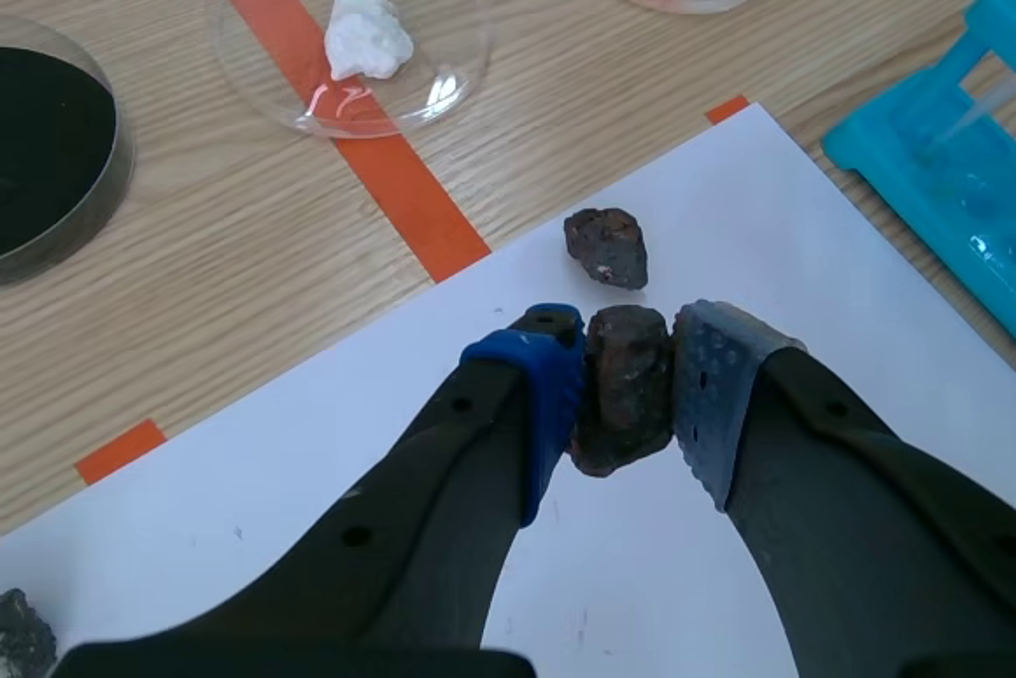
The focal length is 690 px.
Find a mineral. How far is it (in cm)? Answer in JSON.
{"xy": [626, 414], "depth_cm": 14.6}
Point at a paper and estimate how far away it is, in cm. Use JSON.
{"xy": [230, 515], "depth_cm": 16.9}
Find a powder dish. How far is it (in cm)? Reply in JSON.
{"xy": [35, 148], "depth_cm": 19.5}
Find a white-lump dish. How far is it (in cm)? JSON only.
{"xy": [423, 77], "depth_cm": 23.2}
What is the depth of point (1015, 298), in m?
0.220
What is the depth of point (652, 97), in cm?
24.5
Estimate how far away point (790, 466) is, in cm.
10.7
